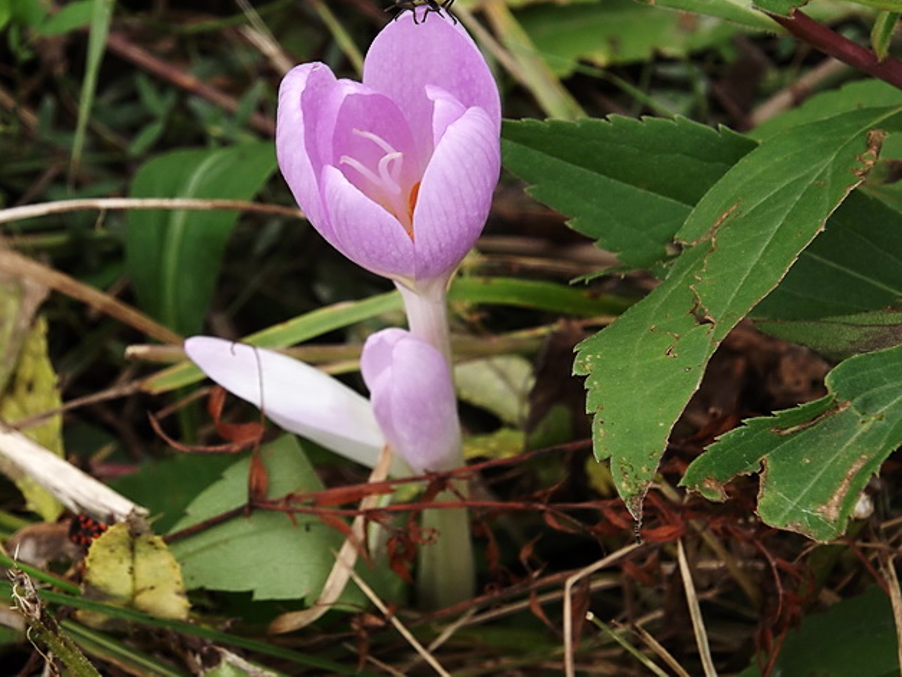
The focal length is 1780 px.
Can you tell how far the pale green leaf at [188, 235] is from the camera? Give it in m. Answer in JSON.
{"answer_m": 0.358}
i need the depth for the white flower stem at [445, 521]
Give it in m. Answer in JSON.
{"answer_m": 0.304}
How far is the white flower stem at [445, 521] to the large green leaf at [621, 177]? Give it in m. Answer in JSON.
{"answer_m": 0.067}
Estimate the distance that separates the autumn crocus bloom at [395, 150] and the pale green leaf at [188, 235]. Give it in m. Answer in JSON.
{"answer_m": 0.095}
